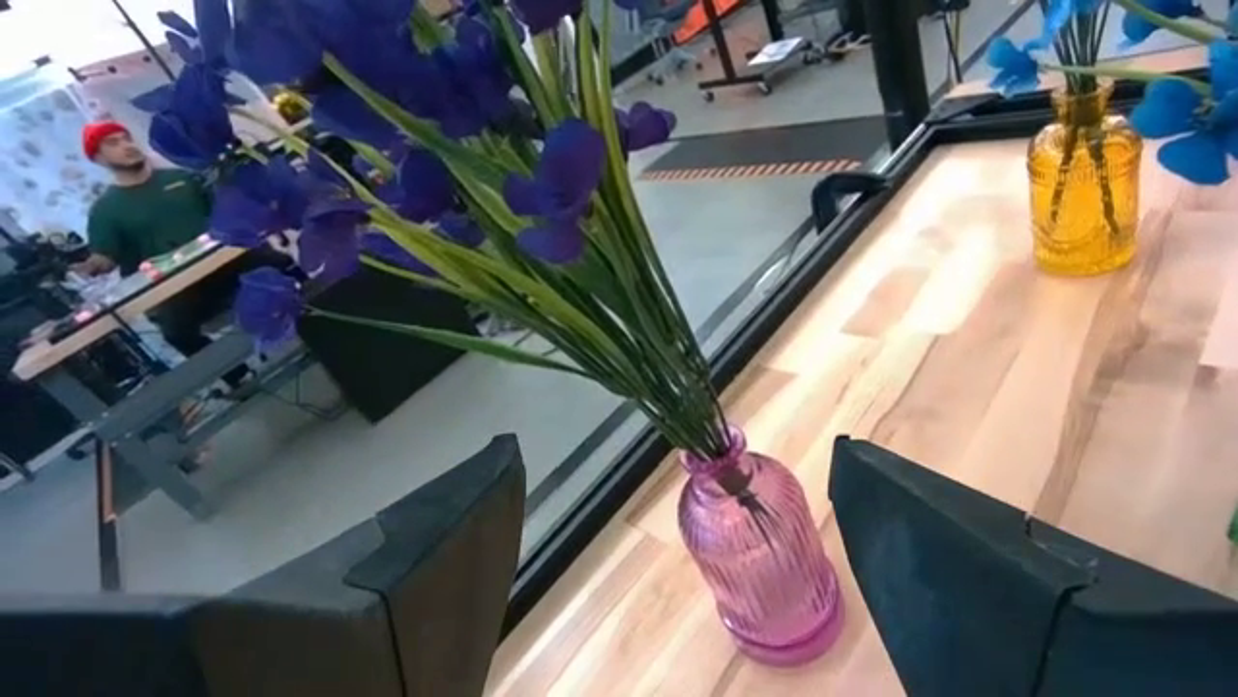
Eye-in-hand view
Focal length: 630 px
> Find the true width of the purple vase at column 749, row 531. Answer in inches. Tell me briefly.
Best guess: 2.2 in.
> Estimate the physical length of the yellow vase at column 1086, row 148 from the picture. Answer in inches. Tell me briefly.
4.9 in or so.
> I want to know how far the purple vase at column 749, row 531 is from the camera. Answer in inches. Tell me briefly.
Roughly 11.0 in from the viewpoint.
